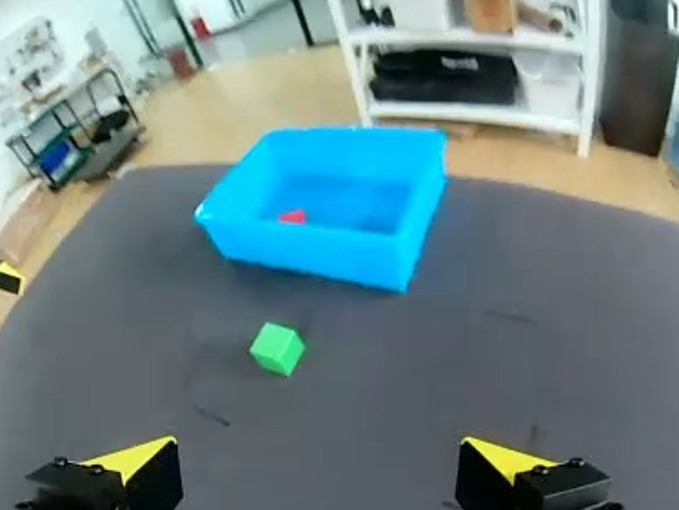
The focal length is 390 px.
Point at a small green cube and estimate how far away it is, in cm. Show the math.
Location: (278, 347)
Endpoints: (254, 336), (299, 359)
Size in pixels = sqrt((299 - 254)**2 + (359 - 336)**2) = 51 px
True size ~ 4.3 cm
Depth = focal length * true size / size in pixels = 390 * 4.3 / 51 = 32.9 cm
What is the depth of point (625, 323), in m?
0.27
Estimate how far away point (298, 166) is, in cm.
46.8
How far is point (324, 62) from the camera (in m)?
2.64
